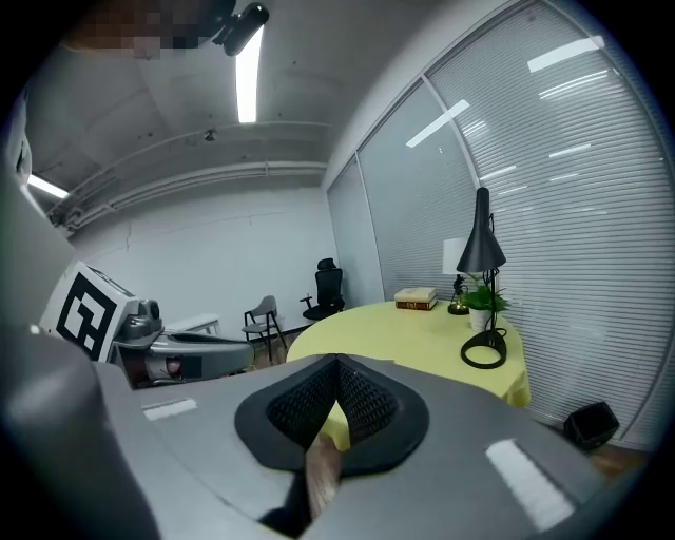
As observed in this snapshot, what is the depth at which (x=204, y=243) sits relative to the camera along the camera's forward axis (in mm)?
2137

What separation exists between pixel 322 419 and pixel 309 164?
288.8 cm

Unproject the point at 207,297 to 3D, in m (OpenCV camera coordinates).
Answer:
(-2.113, 0.422, 2.131)

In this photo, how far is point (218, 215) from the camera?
2.22 m

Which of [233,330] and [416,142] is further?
[233,330]

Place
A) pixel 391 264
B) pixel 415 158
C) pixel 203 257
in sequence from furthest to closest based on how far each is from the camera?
1. pixel 203 257
2. pixel 391 264
3. pixel 415 158

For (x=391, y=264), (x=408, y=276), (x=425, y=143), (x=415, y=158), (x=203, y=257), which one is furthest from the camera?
(x=203, y=257)

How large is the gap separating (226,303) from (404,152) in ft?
9.88

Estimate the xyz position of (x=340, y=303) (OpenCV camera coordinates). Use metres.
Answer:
(0.030, 0.460, 2.295)

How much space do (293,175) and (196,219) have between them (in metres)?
1.89

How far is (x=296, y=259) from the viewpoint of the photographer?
261.0cm

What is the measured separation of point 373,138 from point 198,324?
7.656 ft

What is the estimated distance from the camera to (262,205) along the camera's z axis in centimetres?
245.6

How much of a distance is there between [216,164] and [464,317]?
3.62 m

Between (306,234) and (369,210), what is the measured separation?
1337 millimetres

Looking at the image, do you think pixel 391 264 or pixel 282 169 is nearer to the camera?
pixel 391 264

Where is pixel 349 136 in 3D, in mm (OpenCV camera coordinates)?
(147, -1722, 1663)

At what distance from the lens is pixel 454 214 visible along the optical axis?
2.820 feet

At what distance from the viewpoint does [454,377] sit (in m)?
0.32

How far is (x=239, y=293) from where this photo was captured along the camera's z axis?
2314 millimetres

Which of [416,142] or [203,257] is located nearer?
[416,142]

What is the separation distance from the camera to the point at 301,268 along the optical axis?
2629 mm

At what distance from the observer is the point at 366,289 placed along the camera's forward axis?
204.5 cm
